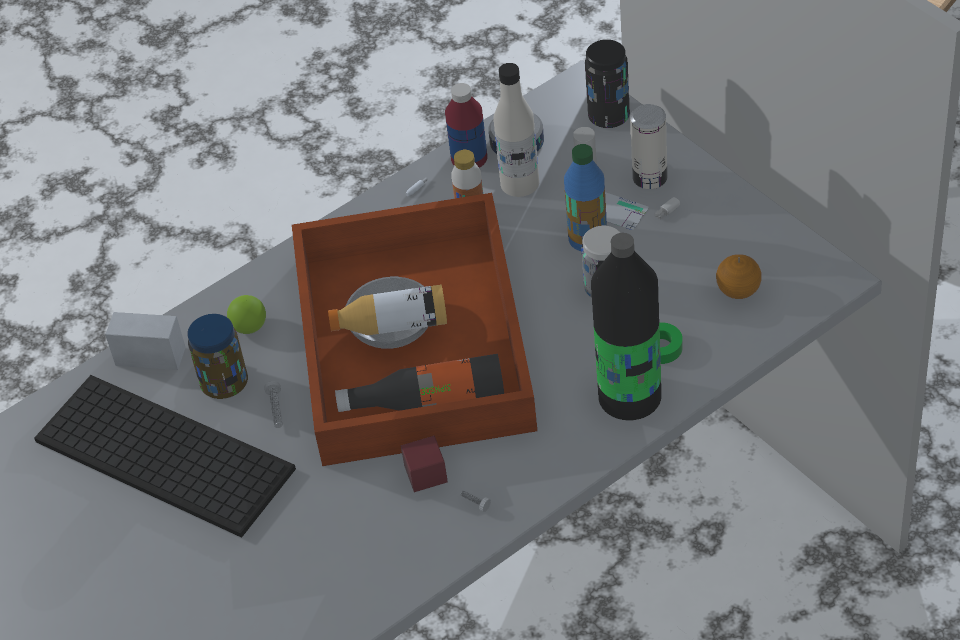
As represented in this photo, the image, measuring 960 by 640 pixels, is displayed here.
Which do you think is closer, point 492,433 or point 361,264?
point 492,433

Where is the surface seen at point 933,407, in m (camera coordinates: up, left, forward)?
(-0.159, -0.826, 3.795)

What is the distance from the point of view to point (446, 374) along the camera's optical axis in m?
2.87

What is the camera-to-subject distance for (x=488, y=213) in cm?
305.4

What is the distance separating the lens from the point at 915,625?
11.451 ft

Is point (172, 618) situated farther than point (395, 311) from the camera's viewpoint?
No

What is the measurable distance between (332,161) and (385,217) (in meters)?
1.32

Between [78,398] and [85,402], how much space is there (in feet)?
0.05

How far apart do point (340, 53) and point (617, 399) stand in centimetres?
194.9

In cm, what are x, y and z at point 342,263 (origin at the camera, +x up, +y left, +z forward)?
(8.4, 20.5, 311.1)

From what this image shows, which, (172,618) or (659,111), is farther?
(659,111)

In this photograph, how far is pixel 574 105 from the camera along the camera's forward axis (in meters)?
3.30

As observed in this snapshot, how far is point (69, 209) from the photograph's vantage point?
4335mm

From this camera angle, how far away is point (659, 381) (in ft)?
9.35

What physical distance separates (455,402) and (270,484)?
0.28 meters

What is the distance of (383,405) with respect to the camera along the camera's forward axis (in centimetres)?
288.4

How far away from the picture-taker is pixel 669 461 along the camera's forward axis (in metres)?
3.76
